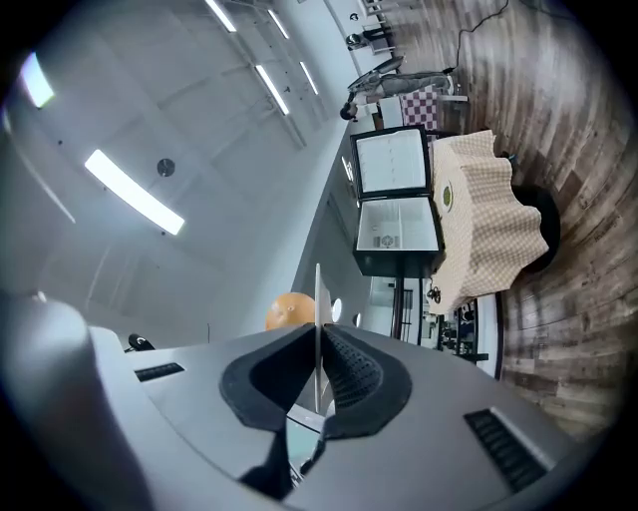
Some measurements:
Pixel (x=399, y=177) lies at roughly 80 centimeters from the camera.
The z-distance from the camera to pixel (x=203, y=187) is 210 centimeters.
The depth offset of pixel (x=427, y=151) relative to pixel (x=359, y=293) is -498 centimeters.
